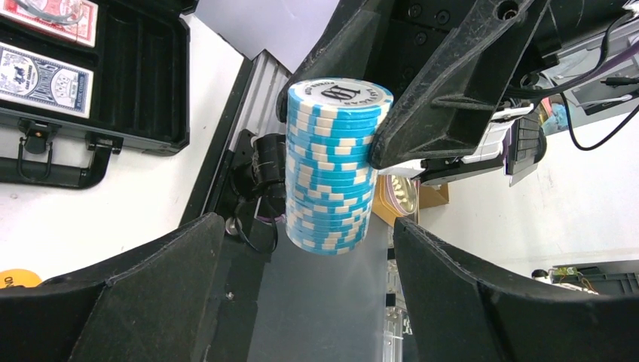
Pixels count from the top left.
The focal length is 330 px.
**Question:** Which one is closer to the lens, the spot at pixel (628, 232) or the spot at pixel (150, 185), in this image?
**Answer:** spot at pixel (150, 185)

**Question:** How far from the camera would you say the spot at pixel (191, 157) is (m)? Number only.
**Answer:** 0.50

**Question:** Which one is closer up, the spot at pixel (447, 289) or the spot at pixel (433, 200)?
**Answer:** spot at pixel (447, 289)

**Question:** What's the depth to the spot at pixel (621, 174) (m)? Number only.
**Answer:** 1.70

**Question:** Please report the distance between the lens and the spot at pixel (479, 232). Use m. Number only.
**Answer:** 2.07

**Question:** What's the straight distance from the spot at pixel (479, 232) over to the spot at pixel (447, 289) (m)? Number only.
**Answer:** 2.24

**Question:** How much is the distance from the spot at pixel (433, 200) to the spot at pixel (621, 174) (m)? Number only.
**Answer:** 1.00

